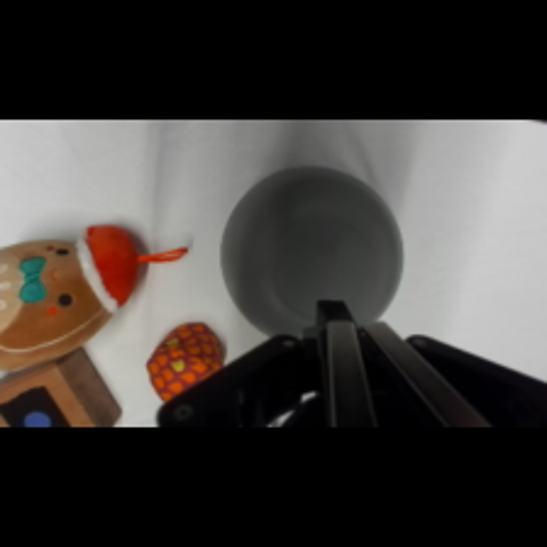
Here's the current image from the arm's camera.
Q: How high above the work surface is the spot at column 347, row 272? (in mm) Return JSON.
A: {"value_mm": 59}
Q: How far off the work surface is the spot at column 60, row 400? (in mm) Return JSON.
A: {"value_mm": 35}
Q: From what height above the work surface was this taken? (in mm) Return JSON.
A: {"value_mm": 286}
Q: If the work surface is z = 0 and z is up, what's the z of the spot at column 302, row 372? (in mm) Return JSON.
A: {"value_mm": 183}
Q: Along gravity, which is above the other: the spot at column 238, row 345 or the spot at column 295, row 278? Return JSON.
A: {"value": "spot at column 295, row 278"}
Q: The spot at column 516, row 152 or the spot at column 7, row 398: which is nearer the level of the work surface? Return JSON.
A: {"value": "spot at column 516, row 152"}
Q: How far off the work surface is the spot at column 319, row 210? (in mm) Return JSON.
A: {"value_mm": 52}
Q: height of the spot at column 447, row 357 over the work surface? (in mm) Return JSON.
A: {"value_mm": 197}
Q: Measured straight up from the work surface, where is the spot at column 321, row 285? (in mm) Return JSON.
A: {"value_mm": 60}
